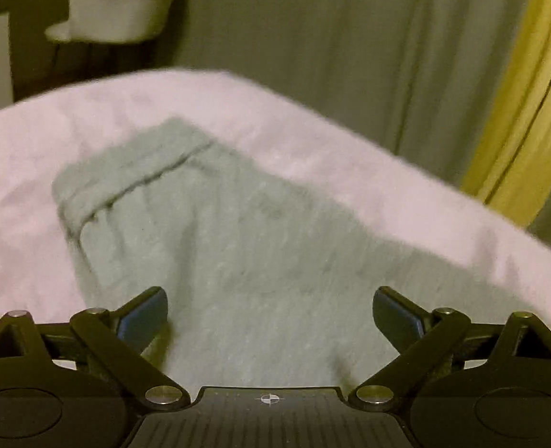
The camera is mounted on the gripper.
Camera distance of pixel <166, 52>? Roughly 136.4 cm
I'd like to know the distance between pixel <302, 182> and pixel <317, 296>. Roughly 16.8 cm
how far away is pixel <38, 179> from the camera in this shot Roughly 26.7 cm
